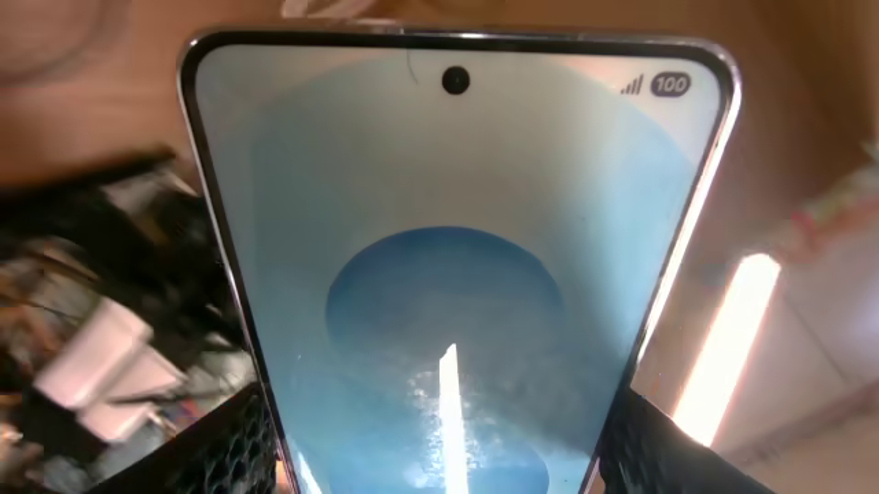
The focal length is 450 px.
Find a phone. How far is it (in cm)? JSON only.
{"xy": [456, 176], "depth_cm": 6.2}
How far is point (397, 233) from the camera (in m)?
0.066
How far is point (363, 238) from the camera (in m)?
0.067
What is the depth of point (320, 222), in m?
0.066
